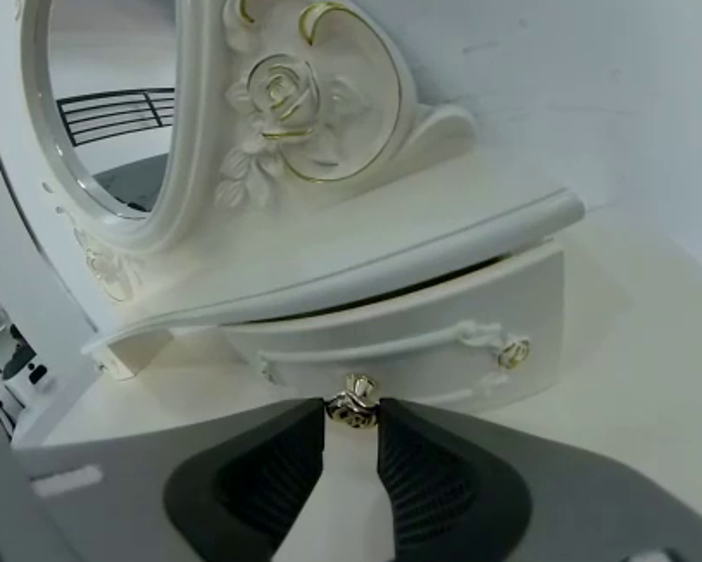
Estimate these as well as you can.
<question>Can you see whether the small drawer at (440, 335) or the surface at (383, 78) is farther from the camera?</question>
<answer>surface at (383, 78)</answer>
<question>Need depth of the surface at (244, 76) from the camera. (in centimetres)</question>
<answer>18.2</answer>
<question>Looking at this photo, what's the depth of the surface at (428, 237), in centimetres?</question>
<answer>9.4</answer>
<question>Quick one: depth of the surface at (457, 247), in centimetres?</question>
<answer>8.7</answer>
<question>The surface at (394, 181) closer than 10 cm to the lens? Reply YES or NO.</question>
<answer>NO</answer>
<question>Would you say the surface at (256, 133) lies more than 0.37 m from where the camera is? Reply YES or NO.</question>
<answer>NO</answer>
